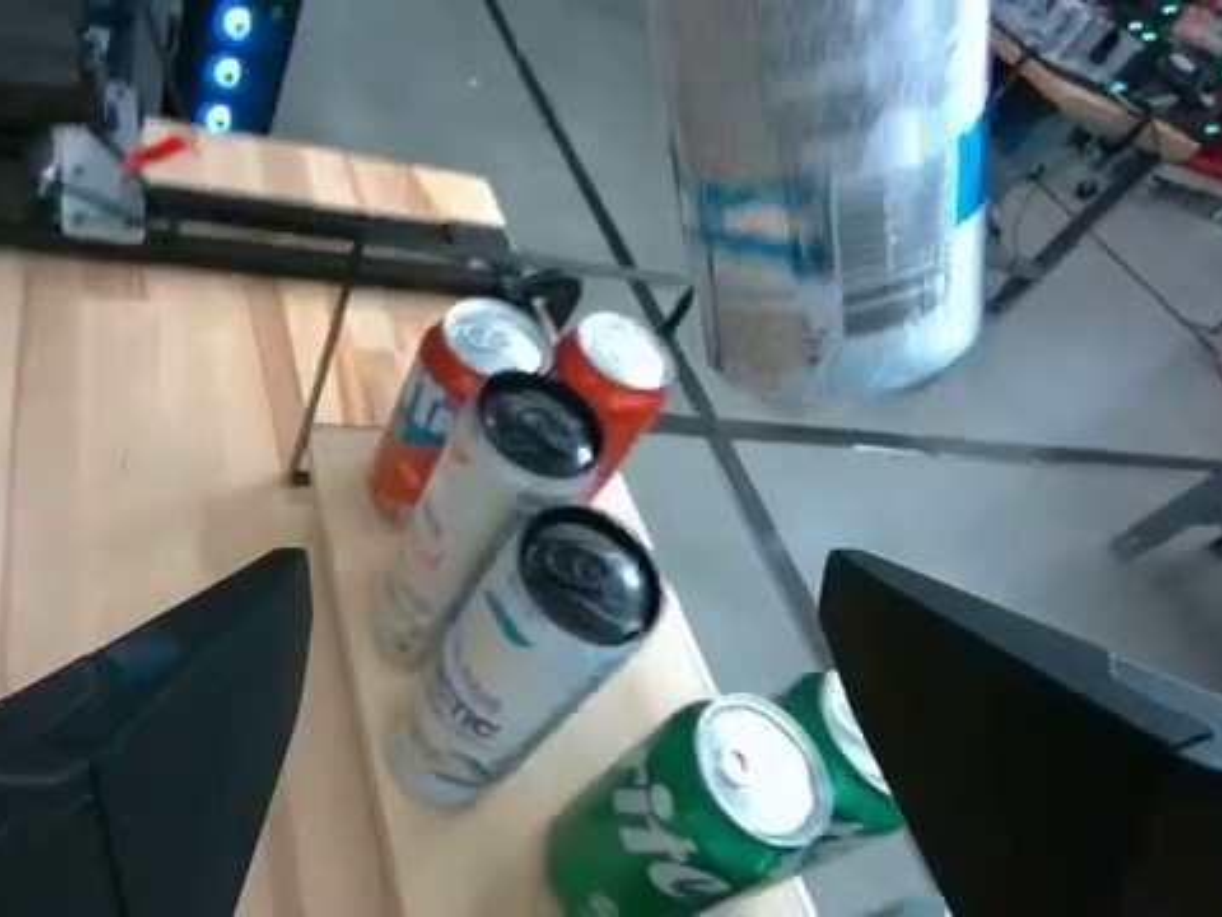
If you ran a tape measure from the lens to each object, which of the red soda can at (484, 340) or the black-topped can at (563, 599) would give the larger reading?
The red soda can
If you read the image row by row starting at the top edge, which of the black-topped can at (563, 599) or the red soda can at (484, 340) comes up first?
The red soda can
